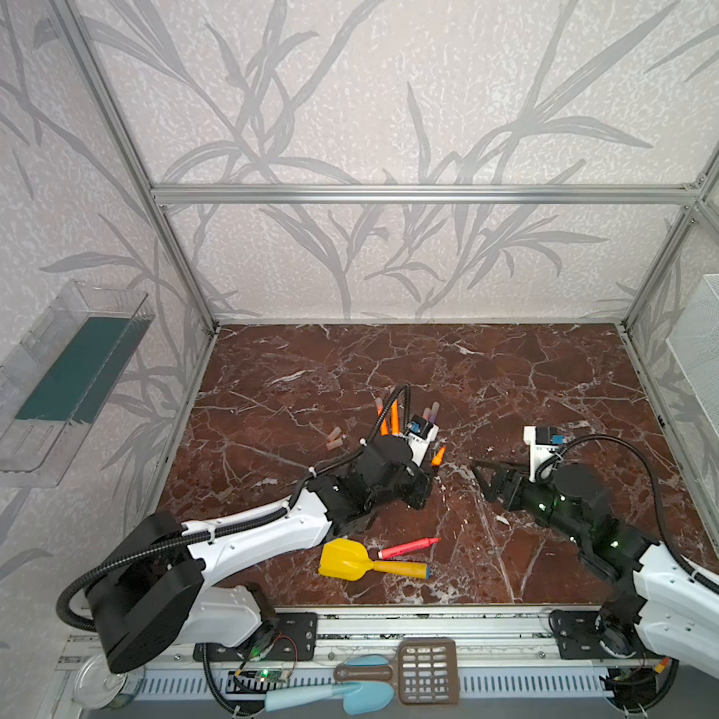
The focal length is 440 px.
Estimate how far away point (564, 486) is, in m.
0.614
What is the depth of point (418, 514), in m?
0.888
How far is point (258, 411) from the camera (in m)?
1.054
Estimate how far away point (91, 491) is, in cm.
81.4
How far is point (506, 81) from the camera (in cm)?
82.1
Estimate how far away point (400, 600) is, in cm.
79.5
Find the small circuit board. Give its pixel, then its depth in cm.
(272, 671), 72.2 cm
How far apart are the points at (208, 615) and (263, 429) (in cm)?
52.3
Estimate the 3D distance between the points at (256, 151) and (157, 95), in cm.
19.1
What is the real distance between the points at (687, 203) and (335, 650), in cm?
114.4
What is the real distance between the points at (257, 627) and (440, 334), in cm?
80.2
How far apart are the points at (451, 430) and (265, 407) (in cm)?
44.7
